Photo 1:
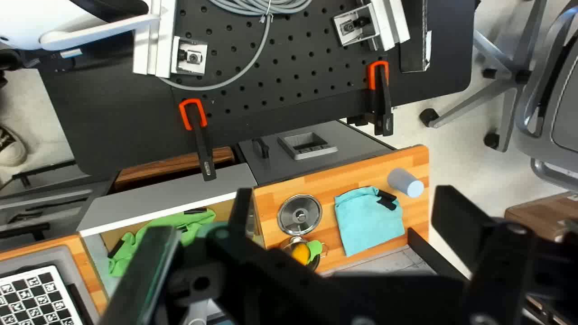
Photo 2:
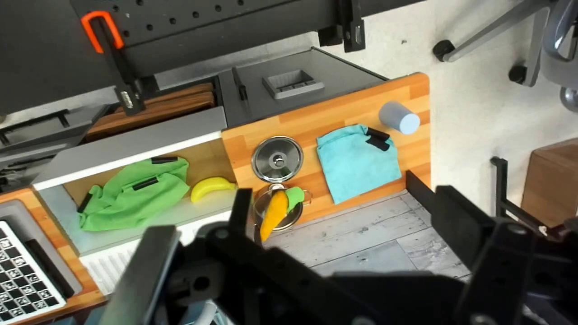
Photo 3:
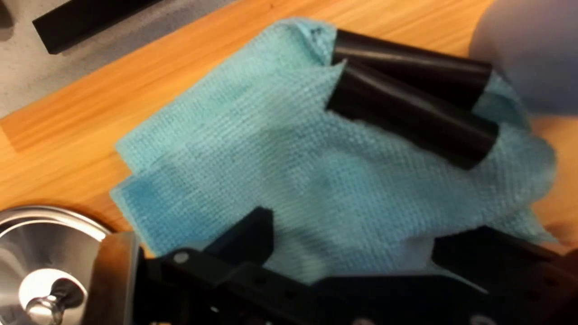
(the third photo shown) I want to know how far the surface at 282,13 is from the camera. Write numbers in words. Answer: Thirteen centimetres.
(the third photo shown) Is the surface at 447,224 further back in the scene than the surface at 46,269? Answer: No.
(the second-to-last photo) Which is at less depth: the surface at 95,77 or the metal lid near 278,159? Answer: The surface at 95,77.
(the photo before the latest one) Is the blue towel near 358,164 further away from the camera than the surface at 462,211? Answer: Yes.
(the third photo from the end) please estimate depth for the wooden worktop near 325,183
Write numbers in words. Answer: Seventy centimetres.
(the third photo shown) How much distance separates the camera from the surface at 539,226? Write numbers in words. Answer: Twelve centimetres.
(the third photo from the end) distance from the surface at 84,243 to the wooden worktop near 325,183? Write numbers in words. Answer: Forty-eight centimetres.
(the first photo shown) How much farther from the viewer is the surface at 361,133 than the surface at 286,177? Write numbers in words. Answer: Twenty centimetres.
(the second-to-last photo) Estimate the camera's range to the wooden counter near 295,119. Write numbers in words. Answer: Sixty centimetres.
